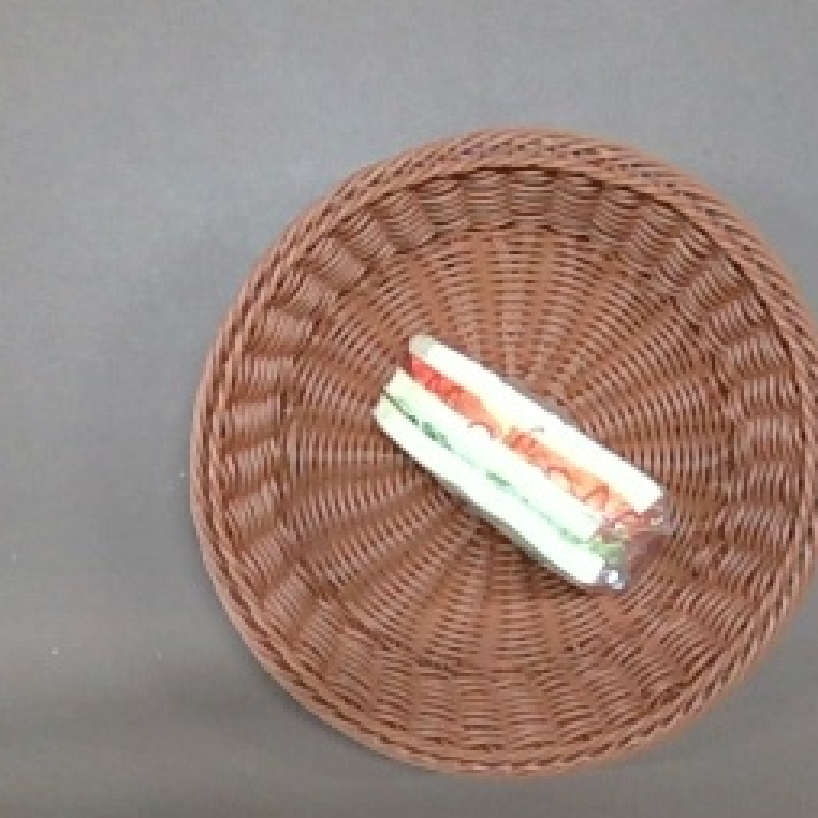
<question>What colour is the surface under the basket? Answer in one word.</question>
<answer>Grey</answer>
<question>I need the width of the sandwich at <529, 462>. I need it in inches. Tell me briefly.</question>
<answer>Side to side, the width of the sandwich at <529, 462> is about 2.1 inches.</answer>
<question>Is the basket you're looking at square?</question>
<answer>No, the basket is round.</answer>
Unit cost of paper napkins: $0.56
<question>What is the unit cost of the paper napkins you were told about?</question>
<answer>The paper napkins cost $0.56 per unit.</answer>
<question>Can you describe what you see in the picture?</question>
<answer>A wrapped sandwich with white bread lies in a round, brown woven basket on a plain grey surface.</answer>
